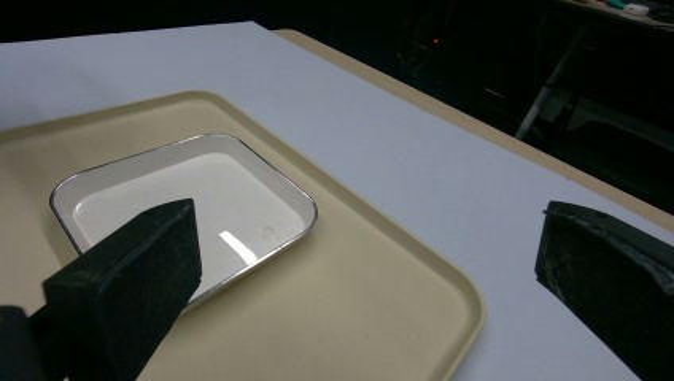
(1) From pixel x=433, y=221, how far is pixel x=329, y=277? Measure in centimetres.
Solution: 11.8 cm
(2) Estimate the distance that separates pixel x=220, y=191 and pixel x=331, y=92. Measure in centimetres.
Solution: 25.0 cm
(3) depth of pixel x=38, y=291
Measure in centimetres.
Solution: 20.6 cm
(4) what is the distance from camera to pixel x=433, y=221 minus the distance to pixel x=412, y=305
Measure in centimetres.
Solution: 7.2 cm
(5) Work out how far pixel x=412, y=305 is from pixel x=96, y=40. Measure in centimetres.
Solution: 55.1 cm
(6) Tell me how far into the scene pixel x=96, y=40 sits, measured from the camera. Measure in centimetres.
Solution: 48.8 cm
